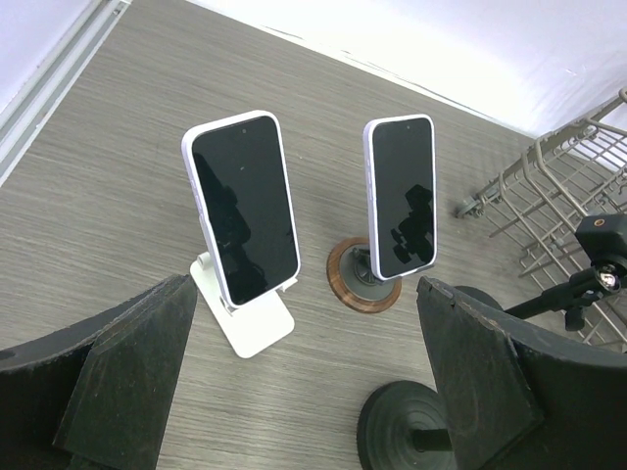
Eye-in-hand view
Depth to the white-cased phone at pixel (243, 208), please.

The depth is 290mm.

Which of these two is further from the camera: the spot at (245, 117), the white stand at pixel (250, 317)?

The white stand at pixel (250, 317) is further.

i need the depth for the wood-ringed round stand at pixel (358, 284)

It's about 430mm away.

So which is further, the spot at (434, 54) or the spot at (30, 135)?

The farther one is the spot at (434, 54).

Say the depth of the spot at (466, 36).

I'd say 616mm.

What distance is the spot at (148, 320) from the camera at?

Approximately 107mm.

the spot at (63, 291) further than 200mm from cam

yes

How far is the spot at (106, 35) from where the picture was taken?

It's roughly 493mm from the lens.

